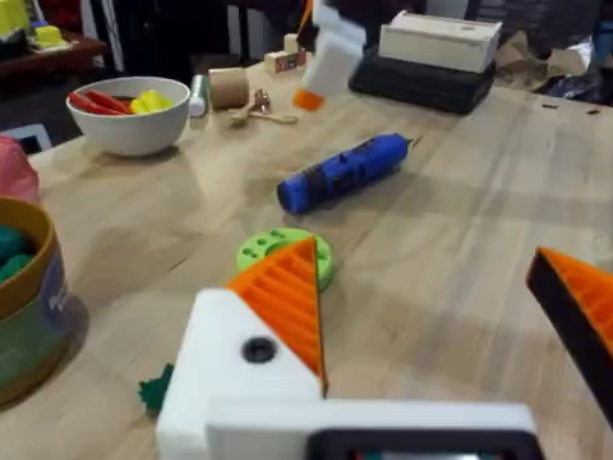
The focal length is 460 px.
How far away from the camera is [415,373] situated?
34.4 cm

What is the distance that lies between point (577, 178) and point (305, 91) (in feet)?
1.34

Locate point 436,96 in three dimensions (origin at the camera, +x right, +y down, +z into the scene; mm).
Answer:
(215, -221, 770)

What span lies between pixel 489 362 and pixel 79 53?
148.4cm

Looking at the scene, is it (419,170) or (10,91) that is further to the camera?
(10,91)

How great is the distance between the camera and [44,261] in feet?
0.97

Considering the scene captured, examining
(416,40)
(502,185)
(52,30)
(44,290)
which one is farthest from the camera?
(52,30)

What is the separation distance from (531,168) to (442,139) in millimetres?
132

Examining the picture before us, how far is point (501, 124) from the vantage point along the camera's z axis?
0.74 m

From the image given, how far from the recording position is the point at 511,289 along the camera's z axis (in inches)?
16.63

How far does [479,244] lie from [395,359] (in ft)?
0.61

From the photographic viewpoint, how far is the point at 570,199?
0.56 m

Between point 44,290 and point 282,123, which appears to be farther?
point 282,123

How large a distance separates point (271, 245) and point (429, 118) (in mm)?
448

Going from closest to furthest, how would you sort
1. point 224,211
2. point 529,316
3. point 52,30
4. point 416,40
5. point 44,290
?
point 44,290
point 529,316
point 224,211
point 416,40
point 52,30

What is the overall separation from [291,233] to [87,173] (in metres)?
0.30

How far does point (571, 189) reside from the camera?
0.58 m

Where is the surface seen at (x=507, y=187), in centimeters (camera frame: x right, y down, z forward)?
(25.3, -5.4, 57.9)

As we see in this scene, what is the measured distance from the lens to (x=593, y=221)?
0.52 metres

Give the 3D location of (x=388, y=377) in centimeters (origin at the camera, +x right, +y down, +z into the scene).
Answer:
(6.1, 10.9, 34.0)

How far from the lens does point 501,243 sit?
0.48 metres

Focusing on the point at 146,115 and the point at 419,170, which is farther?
the point at 419,170

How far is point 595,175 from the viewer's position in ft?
1.99
